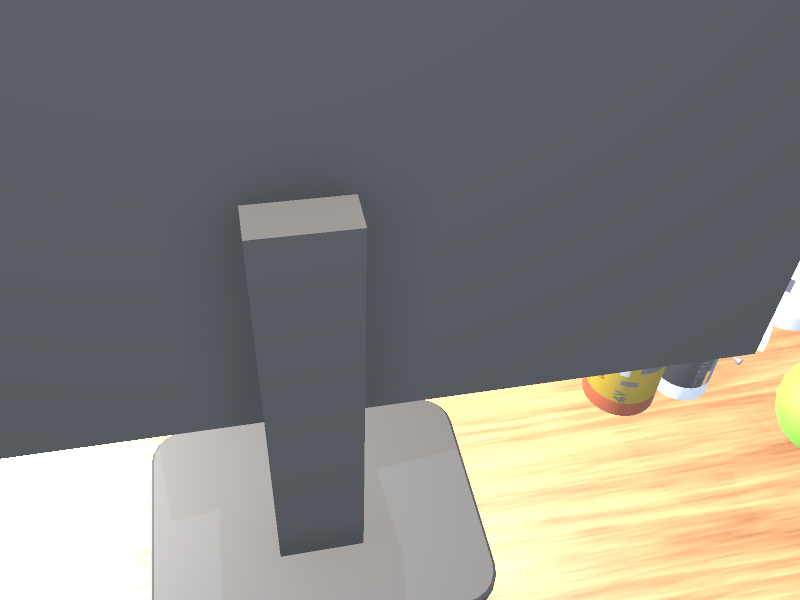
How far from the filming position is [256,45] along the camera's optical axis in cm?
33.8

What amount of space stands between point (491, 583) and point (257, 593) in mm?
149

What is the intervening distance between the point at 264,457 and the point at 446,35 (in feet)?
1.190

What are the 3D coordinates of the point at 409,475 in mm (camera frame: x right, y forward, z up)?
(7, 607, -125)

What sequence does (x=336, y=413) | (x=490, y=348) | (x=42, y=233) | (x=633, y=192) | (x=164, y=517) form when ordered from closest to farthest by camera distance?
(x=42, y=233), (x=633, y=192), (x=336, y=413), (x=490, y=348), (x=164, y=517)

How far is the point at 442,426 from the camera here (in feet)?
2.097

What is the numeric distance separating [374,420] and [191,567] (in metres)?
0.168

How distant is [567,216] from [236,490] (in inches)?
12.12

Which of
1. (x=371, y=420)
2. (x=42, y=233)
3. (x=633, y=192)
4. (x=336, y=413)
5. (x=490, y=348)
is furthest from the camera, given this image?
(x=371, y=420)

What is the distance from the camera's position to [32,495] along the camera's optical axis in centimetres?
59.6

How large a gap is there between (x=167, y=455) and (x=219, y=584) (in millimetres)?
111

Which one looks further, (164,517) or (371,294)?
(164,517)

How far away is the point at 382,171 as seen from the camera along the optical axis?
1.288 ft

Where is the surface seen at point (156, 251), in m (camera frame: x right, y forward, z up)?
(-0.113, 0.398, 0.023)

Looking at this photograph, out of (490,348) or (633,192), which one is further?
(490,348)

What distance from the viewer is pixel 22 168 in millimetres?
354

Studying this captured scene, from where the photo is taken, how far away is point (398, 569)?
555 mm

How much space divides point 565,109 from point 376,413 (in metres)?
0.323

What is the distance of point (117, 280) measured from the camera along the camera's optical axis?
1.330 feet

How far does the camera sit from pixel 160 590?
0.539m

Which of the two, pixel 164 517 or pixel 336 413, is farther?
pixel 164 517

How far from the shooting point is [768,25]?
1.247ft

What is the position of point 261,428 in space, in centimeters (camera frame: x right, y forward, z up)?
(-10.2, 63.2, -9.5)
